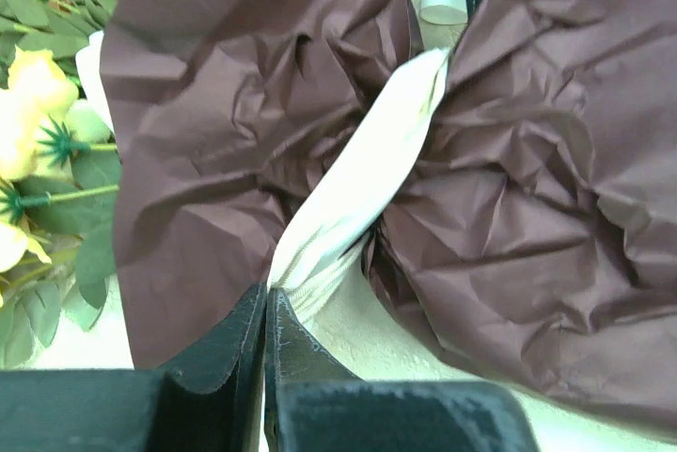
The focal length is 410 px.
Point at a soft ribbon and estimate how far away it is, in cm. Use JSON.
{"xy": [365, 178], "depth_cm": 13.8}
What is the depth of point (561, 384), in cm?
12.8
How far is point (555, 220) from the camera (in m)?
0.136
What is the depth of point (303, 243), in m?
0.138
